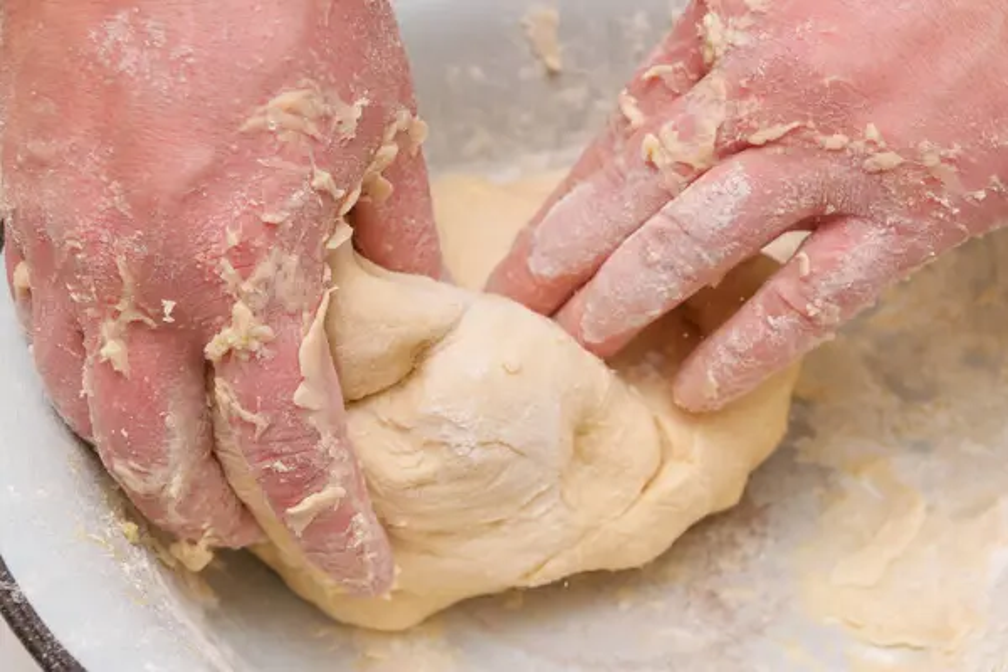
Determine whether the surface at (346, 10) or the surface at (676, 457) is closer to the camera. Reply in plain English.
Between the surface at (676, 457) and the surface at (346, 10), the nearer to the camera turns out to be the surface at (346, 10).

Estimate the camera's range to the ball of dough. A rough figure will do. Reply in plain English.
The z-distance from the camera to the ball of dough is 47 cm.

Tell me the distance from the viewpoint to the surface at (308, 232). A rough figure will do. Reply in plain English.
In this image, the depth of the surface at (308, 232) is roughly 42 cm.

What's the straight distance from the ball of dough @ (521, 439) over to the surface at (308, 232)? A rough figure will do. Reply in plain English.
distance from the ball of dough @ (521, 439) to the surface at (308, 232) is roughly 9 cm

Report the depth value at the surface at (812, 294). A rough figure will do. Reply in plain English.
The z-distance from the camera to the surface at (812, 294) is 47 cm.

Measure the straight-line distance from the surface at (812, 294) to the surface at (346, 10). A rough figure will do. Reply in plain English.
Measured in 3D, the distance from the surface at (812, 294) to the surface at (346, 10) is 14 cm.

